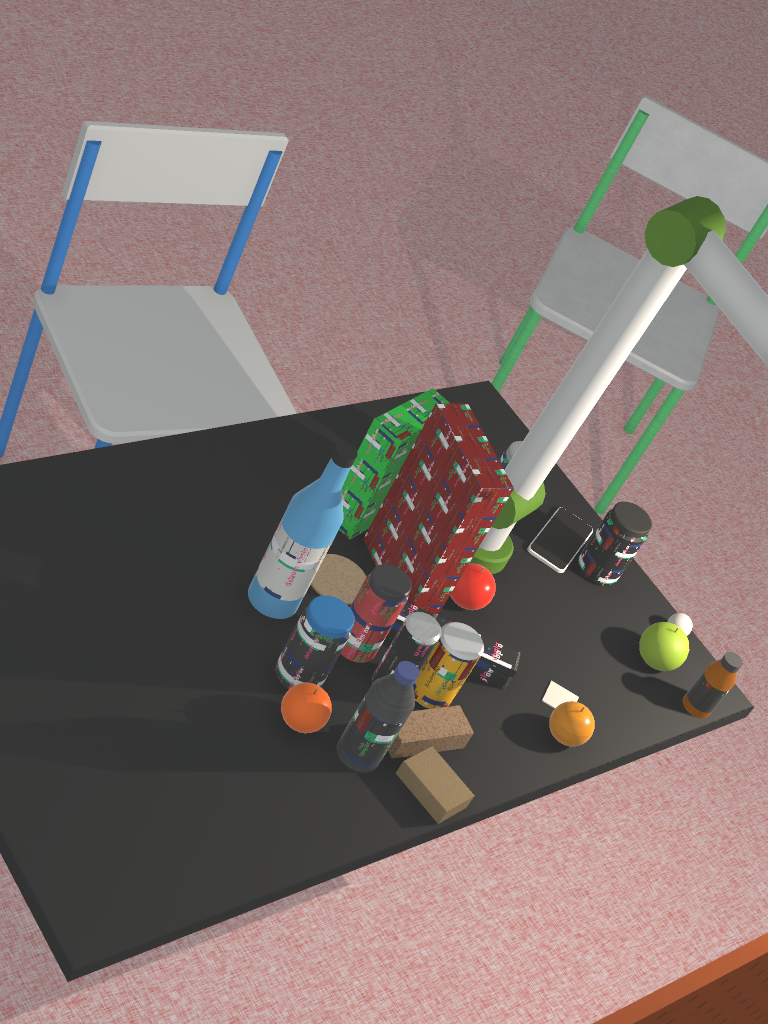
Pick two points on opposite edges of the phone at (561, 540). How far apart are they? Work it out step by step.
True span ~ 6.7 cm
Opposite edges: (543, 527), (577, 552)
Span in pixels = sqrt((577 - 543)**2 + (552 - 527)**2) = 42 px
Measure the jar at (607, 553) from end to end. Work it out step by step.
True span ~ 14.1 cm
Opposite edges: (590, 580), (639, 507)
Span in pixels = sqrt((639 - 590)**2 + (580 - 507)**2) = 88 px
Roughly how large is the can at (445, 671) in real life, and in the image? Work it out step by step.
True span ~ 13.1 cm
Opposite edges: (428, 707), (469, 626)
Span in pixels = sqrt((469 - 428)**2 + (707 - 626)**2) = 91 px
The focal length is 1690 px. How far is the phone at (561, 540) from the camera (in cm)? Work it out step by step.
Depth = focal length * true span / span in pixels = 1690 * 6.7 / 42 = 269.6 cm
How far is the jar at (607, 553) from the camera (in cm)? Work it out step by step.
Depth = focal length * true span / span in pixels = 1690 * 14.1 / 88 = 270.8 cm
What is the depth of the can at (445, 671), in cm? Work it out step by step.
Depth = focal length * true span / span in pixels = 1690 * 13.1 / 91 = 243.3 cm
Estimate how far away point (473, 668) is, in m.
2.441
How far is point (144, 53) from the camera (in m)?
4.962
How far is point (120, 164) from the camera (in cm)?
315.6
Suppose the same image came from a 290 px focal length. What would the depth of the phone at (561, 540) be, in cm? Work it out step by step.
Depth = focal length * true span / span in pixels = 290 * 6.7 / 42 = 46.3 cm
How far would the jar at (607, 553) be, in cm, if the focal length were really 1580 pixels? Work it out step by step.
Depth = focal length * true span / span in pixels = 1580 * 14.1 / 88 = 253.2 cm
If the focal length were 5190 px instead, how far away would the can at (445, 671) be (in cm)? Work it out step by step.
Depth = focal length * true span / span in pixels = 5190 * 13.1 / 91 = 747.1 cm
